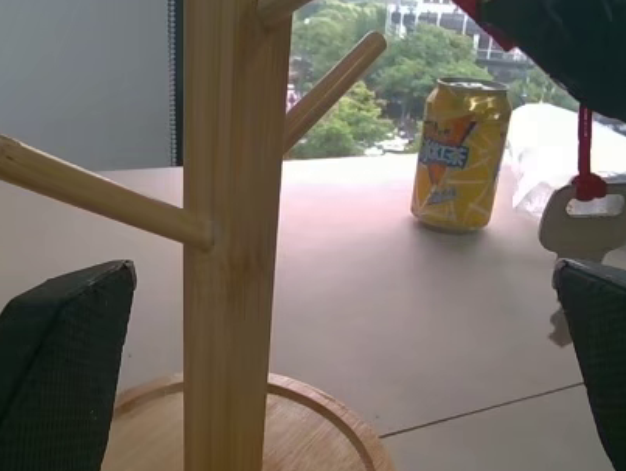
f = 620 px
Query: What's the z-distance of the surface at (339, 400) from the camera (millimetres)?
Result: around 286 mm
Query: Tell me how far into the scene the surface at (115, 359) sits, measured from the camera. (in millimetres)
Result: around 91 mm
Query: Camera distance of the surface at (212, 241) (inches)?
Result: around 7 in
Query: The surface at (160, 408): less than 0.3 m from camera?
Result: yes
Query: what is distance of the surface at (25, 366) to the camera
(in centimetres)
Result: around 6 cm
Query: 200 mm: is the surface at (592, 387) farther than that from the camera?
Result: no
